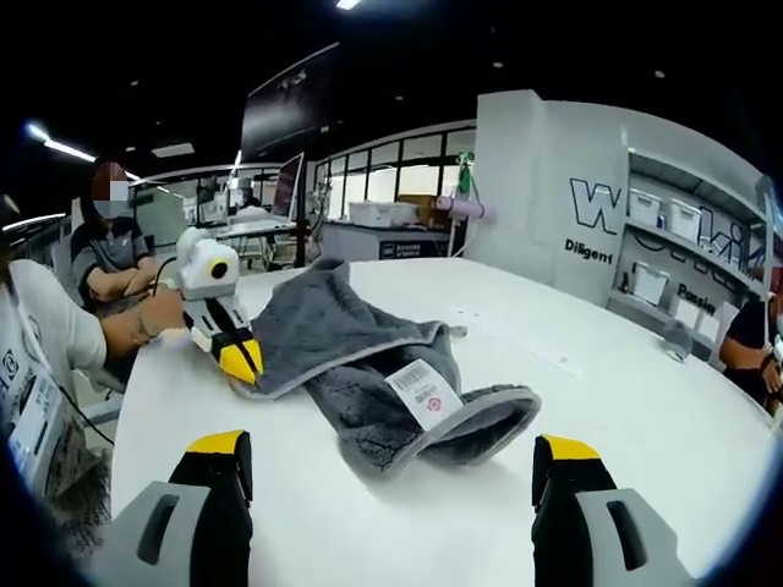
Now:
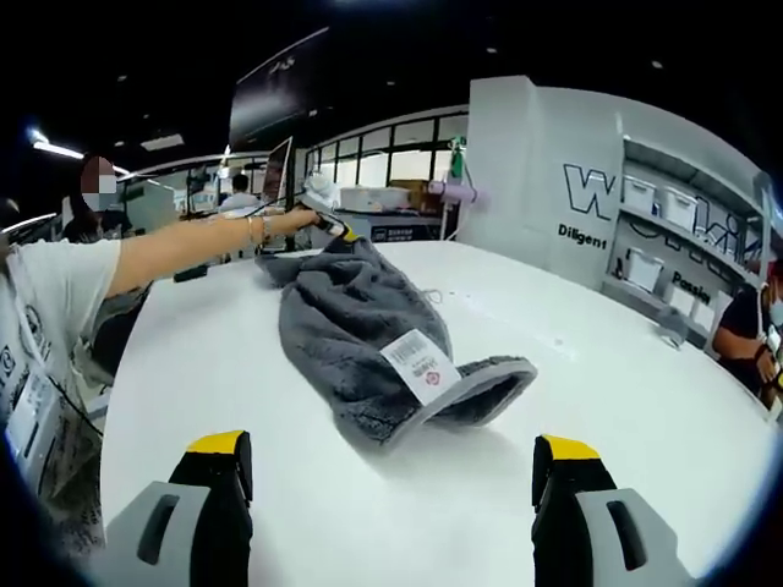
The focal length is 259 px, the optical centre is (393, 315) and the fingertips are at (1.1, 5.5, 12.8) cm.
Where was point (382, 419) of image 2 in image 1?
[384, 444]
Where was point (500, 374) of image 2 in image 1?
[502, 401]
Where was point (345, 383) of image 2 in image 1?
[350, 411]
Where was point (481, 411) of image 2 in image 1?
[483, 445]
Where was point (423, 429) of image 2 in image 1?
[426, 456]
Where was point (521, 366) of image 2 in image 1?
[523, 393]
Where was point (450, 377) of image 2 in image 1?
[452, 403]
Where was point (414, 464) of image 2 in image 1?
[415, 492]
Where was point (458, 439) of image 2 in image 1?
[460, 471]
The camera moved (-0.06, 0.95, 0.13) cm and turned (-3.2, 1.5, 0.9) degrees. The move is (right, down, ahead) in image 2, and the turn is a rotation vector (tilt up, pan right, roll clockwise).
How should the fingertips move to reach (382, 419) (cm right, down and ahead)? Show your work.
In image 1: (384, 444)
Lens distortion: small
Without the rotation = (384, 444) rotated by (3.2, -1.5, -0.9) degrees = (379, 427)
Disparity in y = 427 - 419 = 8 px, too small to triangulate
Depth by eye: about 17.8 cm
Right of the camera: about -0.8 cm
Down from the camera: about 7.6 cm
Offset = (right, down, depth) - fingertips = (-0.8, 7.6, 17.8) - (1.1, 5.5, 12.8) = (-1.9, 2.1, 5.0) cm
Between the fingers? no
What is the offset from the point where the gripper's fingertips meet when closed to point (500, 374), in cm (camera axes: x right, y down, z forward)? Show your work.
In image 1: (502, 401)
Lens distortion: too large to triangulate
Depth by eye: about 13.5 cm
Right of the camera: about 6.1 cm
Down from the camera: about 3.4 cm
Offset = (right, down, depth) - fingertips = (6.1, 3.4, 13.5) - (1.1, 5.5, 12.8) = (5.0, -2.1, 0.7) cm
Between the fingers? no
